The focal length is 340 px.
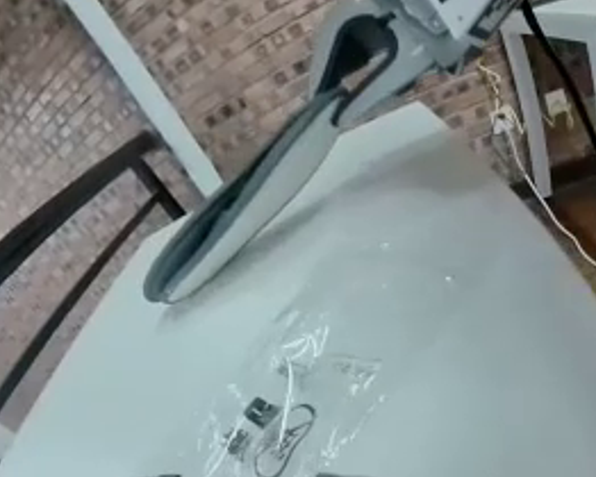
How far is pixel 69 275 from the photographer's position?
188.0 centimetres

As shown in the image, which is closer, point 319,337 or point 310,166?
point 319,337

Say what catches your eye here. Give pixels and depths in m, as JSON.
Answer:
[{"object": "bag", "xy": [280, 409], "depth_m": 0.193}]

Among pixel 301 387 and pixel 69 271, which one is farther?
pixel 69 271

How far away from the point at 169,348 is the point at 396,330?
22.6 cm

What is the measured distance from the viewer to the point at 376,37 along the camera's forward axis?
1.006 ft

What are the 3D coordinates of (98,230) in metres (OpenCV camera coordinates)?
(-1.073, -0.076, 1.687)

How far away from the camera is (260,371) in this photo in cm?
22.9

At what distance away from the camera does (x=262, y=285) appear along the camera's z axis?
324mm

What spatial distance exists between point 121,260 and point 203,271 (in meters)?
1.70

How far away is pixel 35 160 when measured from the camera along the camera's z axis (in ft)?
4.83

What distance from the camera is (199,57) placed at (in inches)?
49.11

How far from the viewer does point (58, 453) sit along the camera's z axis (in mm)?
251

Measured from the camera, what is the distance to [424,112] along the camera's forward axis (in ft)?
1.61

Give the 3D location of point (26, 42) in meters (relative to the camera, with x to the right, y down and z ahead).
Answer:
(-1.133, -0.938, 1.173)

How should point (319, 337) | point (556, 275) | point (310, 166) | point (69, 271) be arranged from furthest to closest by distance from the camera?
1. point (69, 271)
2. point (310, 166)
3. point (319, 337)
4. point (556, 275)

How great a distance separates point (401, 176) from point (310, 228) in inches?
4.33

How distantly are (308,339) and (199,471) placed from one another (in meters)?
0.12
